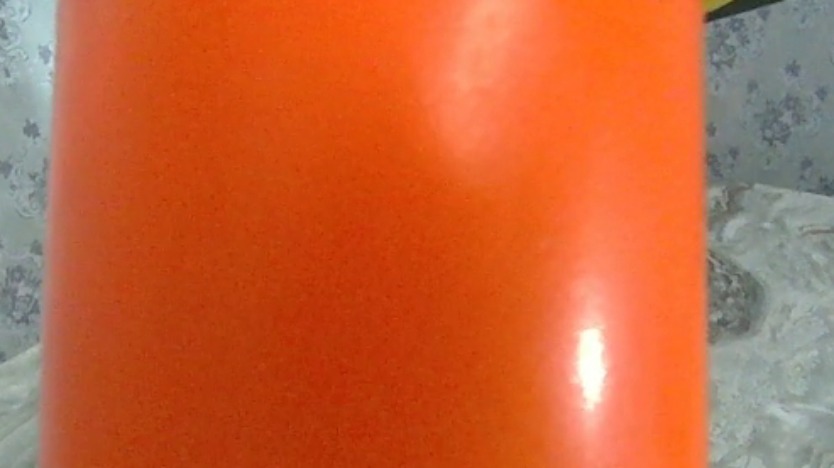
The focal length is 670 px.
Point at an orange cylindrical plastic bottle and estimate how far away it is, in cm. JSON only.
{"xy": [367, 320], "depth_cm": 4.5}
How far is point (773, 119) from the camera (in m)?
0.600
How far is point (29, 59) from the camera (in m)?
0.464
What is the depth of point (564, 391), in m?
0.046
